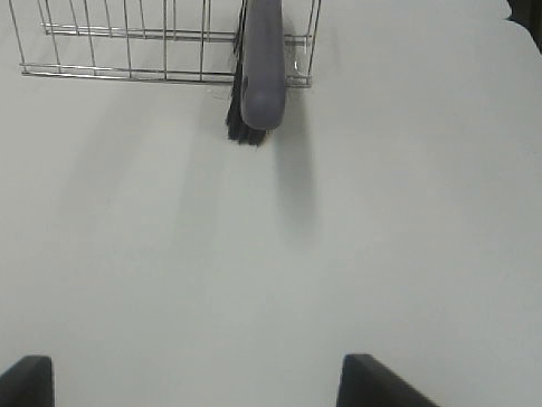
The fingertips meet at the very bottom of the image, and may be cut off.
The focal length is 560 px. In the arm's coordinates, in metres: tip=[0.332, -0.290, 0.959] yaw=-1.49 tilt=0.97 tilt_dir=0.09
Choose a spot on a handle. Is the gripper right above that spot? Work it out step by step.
Handle: at (263, 58)
Spot straight below the gripper: below the image
Offset right in the image ≈ 0.048 m
Offset up in the image ≈ 0.261 m
Image right, in the arm's axes = (cos(yaw), sin(yaw)) = (cos(-1.49), sin(-1.49)) = (0.081, -0.997)
Image up, in the arm's axes = (-sin(yaw), cos(yaw)) = (0.997, 0.081)
Move = offset right × image right + offset up × image up = 0.048 × (0.081, -0.997) + 0.261 × (0.997, 0.081) = (0.264, -0.027) m
Goal = tip + move = (0.332, -0.290) + (0.264, -0.027) = (0.596, -0.317) m
Length of the move = √(0.264² + (-0.027)²) = 0.265 m
Lined up (within 0.02 m)? 0.265 ≥ 0.02, so no
